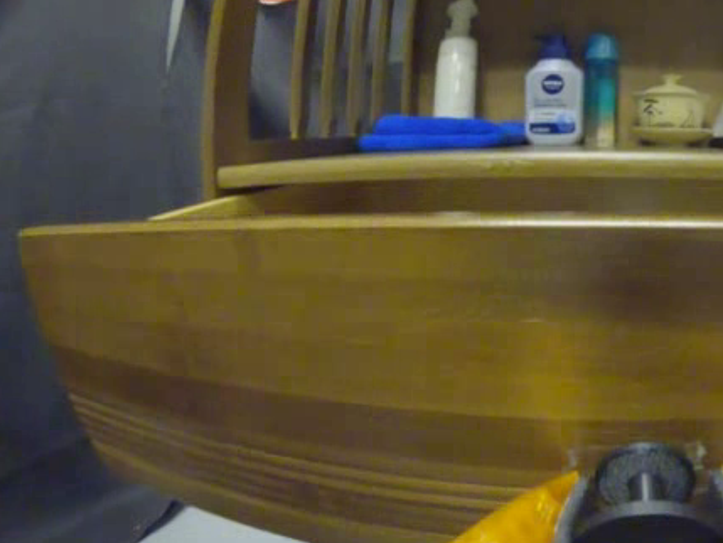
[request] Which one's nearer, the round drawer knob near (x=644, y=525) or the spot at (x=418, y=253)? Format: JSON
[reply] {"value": "round drawer knob near (x=644, y=525)"}
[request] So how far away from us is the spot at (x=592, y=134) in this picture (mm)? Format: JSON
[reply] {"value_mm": 529}
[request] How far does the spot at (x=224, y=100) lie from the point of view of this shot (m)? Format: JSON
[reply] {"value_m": 0.343}
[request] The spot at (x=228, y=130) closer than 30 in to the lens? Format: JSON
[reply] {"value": true}
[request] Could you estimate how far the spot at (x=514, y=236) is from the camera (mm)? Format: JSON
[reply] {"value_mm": 129}
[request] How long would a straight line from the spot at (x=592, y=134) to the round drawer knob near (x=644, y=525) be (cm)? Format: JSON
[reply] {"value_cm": 53.2}
